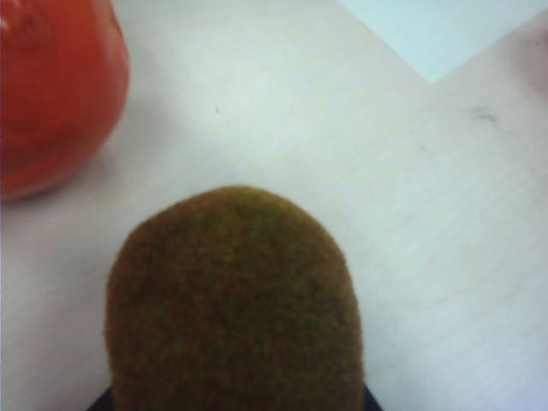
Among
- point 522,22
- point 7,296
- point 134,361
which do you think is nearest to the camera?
point 134,361

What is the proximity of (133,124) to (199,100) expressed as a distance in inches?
1.16

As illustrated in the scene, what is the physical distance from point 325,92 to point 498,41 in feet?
0.439

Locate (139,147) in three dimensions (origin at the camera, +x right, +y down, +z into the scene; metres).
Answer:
(-0.054, -0.022, 0.147)

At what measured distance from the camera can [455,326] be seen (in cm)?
14.3

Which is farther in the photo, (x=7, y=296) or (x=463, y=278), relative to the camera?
(x=463, y=278)

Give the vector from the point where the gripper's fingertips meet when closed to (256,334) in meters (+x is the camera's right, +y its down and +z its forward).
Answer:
(0.005, -0.015, -0.026)

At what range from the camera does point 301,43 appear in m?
0.197

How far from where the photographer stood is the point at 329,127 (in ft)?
0.572

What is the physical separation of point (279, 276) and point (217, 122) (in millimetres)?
102

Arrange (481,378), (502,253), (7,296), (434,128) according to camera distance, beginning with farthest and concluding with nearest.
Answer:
(434,128) → (502,253) → (481,378) → (7,296)

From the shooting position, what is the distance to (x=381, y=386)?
0.415 feet

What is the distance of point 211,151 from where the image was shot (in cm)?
15.4

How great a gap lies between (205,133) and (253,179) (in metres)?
0.028

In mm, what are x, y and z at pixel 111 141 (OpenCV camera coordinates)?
(-63, -24, 146)

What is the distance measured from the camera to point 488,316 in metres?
0.148

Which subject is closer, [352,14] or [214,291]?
[214,291]

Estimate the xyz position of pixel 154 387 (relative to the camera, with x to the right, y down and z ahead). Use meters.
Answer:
(-0.022, 0.031, 0.067)

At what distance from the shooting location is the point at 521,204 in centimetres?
17.9

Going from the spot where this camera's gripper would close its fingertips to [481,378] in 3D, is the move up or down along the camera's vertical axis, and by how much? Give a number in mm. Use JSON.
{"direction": "down", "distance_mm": 22}

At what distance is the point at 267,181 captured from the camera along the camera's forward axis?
153 millimetres

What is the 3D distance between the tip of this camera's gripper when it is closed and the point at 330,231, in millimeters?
67

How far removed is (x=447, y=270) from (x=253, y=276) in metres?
0.107

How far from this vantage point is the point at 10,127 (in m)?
0.086

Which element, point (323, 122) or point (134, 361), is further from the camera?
point (323, 122)

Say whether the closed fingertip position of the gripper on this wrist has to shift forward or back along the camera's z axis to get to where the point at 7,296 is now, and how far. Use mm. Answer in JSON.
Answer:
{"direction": "forward", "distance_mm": 19}

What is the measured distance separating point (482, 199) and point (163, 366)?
0.157m
